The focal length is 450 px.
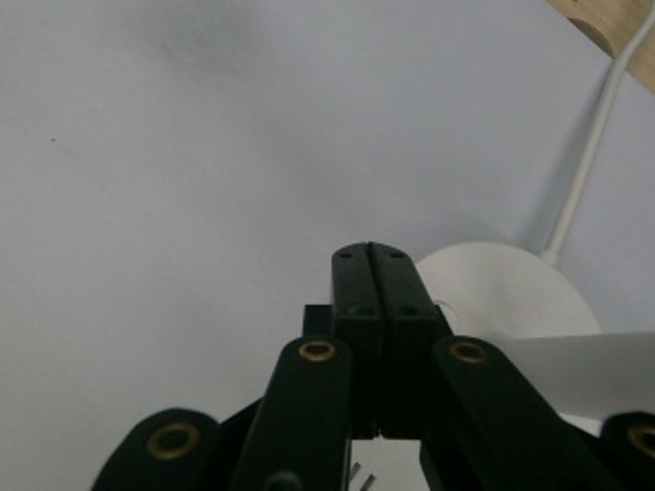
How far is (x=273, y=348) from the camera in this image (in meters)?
0.18

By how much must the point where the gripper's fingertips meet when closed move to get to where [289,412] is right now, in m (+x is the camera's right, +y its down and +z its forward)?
(-0.012, 0.015, -0.054)

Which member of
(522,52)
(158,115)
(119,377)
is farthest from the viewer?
(522,52)

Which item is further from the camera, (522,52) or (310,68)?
(522,52)

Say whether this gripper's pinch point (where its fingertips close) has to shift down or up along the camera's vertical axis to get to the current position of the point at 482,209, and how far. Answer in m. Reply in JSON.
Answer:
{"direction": "up", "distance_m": 0.024}

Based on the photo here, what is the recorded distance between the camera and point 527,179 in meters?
0.22

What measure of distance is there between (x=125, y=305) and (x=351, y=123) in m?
0.13

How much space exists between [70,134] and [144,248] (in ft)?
0.20

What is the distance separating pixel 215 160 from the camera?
0.652 feet

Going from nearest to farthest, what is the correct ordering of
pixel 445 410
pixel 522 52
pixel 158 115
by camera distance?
pixel 445 410 → pixel 158 115 → pixel 522 52

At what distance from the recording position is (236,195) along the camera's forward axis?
19.6 cm

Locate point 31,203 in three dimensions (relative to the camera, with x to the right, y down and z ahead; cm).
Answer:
(-12.3, -1.7, 18.2)

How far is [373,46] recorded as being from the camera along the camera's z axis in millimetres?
226

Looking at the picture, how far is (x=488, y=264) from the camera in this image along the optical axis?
18.1 cm

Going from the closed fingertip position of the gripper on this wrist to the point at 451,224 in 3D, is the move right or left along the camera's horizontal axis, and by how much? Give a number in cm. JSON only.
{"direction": "right", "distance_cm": 5.1}

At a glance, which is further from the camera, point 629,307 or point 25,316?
point 629,307

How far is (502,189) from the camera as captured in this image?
0.22m

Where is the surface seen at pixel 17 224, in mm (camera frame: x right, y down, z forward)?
(-127, -9, 179)

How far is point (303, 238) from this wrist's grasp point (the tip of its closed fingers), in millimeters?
86

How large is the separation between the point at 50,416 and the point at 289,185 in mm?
132

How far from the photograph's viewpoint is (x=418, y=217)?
20.7 cm

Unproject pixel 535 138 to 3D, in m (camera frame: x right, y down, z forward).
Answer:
(0.106, -0.055, 0.228)

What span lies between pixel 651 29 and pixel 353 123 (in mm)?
196

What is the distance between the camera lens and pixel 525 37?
9.55 inches

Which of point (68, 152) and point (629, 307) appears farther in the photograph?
point (629, 307)
